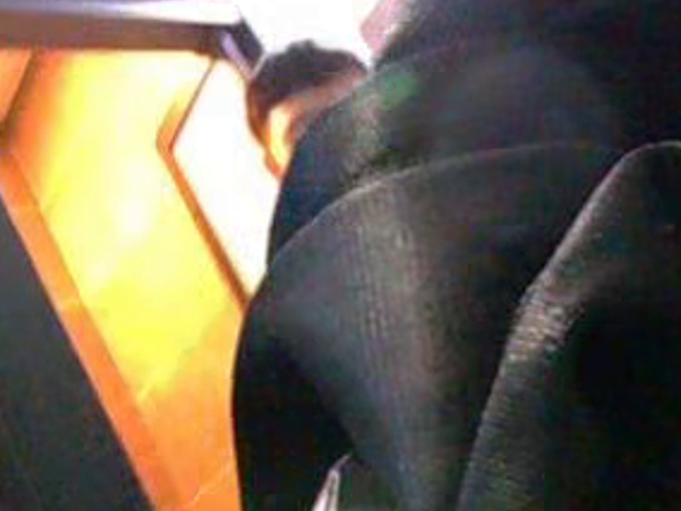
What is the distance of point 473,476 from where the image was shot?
0.073m

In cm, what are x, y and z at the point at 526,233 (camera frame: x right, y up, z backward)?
(1.9, 0.2, -9.7)

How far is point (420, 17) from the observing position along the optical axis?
127 millimetres

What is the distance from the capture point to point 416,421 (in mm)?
82

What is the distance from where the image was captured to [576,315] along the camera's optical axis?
0.078 metres

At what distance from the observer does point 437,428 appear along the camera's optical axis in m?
0.081

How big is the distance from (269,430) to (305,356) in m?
0.018

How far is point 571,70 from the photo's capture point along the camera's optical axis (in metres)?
0.112

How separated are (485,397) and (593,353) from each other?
0.034 ft

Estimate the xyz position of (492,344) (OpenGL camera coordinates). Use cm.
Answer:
(1.4, -0.8, -8.8)

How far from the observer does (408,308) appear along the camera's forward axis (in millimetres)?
90

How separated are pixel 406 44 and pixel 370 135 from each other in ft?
0.058

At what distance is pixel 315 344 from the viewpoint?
0.318ft

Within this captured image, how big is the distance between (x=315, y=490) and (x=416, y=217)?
0.038m

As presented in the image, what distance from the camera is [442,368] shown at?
0.279 feet

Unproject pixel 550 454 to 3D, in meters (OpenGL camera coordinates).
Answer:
(0.016, -0.015, -0.072)

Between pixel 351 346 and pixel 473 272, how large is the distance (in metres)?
0.014
